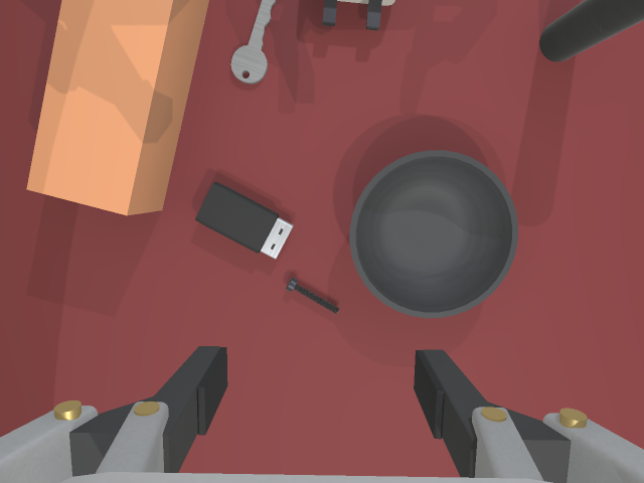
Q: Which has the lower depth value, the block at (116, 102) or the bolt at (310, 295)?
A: The block.
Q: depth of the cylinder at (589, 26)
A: Close to 19.5 cm.
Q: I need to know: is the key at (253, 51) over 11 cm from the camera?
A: Yes.
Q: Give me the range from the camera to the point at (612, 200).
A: Estimated at 24.5 cm.
